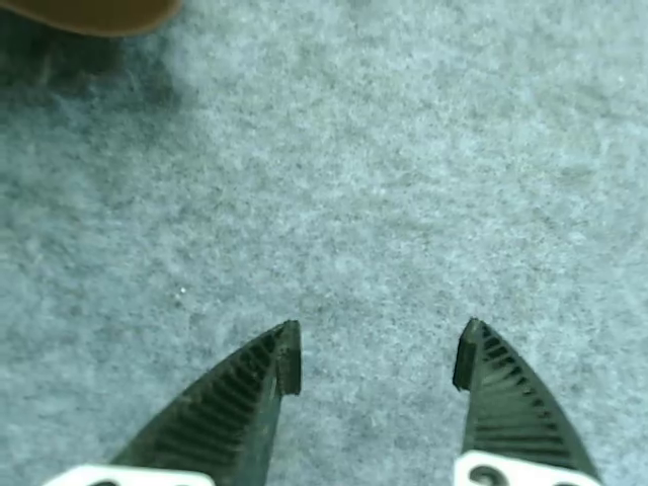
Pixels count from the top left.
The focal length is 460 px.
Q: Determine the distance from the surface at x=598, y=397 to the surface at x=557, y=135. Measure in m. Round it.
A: about 0.09 m
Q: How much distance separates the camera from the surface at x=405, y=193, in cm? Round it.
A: about 14 cm
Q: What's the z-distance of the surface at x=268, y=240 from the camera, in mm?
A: about 134 mm
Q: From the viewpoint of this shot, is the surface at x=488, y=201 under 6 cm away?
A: no
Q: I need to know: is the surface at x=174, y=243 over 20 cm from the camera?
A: no
